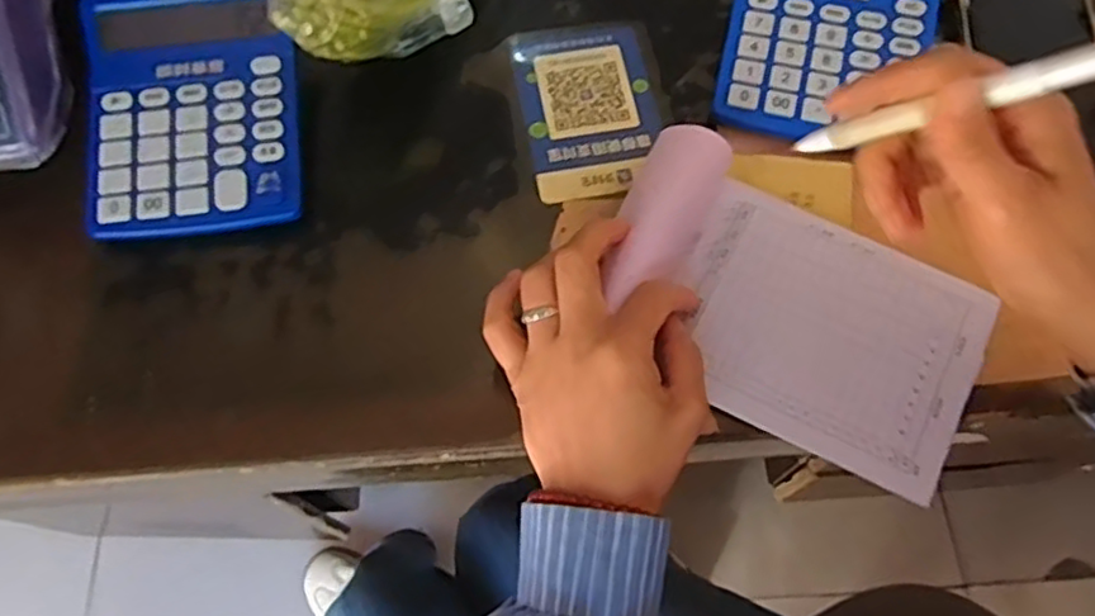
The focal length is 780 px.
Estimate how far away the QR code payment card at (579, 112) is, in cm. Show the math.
Edge pixels: (577, 26), (607, 195)
Actual span ~ 10.4 cm
Apparent span = sqrt((607 - 577)**2 + (195 - 26)**2) = 172 px
Distance = focal length * actual span / apparent span = 780 * 10.4 / 172 = 47.2 cm
